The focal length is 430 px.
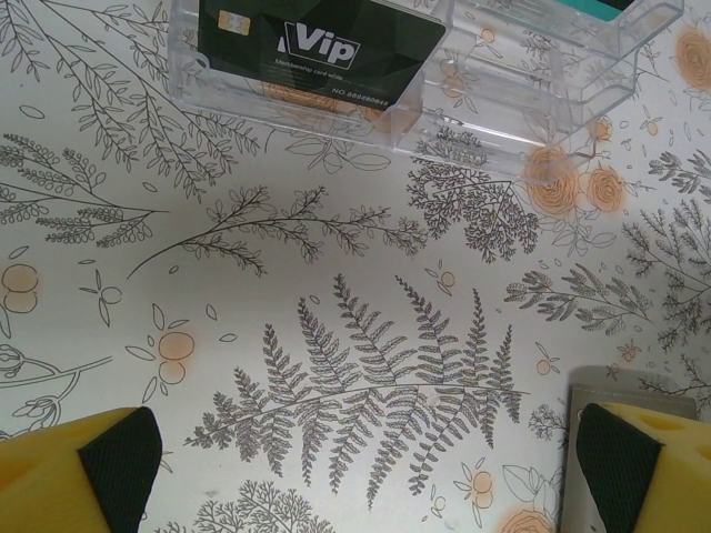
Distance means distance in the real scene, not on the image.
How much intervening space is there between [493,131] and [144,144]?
171mm

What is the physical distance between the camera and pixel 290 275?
18.6cm

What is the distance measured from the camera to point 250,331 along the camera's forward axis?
17.8cm

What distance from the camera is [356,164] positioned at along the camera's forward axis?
20.2 centimetres

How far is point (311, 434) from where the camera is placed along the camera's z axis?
182 mm

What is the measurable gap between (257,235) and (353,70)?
81mm

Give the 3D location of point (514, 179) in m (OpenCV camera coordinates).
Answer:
(0.085, -0.048, 0.235)

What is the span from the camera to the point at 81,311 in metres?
0.157

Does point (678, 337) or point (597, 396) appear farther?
point (678, 337)

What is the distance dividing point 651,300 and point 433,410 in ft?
0.534

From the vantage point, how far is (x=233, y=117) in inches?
7.24

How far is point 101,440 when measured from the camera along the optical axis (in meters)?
0.075

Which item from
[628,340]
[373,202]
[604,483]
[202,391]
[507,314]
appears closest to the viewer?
[604,483]

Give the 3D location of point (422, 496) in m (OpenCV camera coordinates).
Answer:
(0.029, 0.105, 0.197)

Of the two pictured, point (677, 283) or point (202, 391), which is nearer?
point (202, 391)

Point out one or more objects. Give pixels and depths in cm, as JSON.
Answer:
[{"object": "black VIP card", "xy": [322, 49], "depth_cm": 17.0}]

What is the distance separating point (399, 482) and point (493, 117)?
0.626 feet

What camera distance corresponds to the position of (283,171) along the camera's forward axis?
0.622 ft
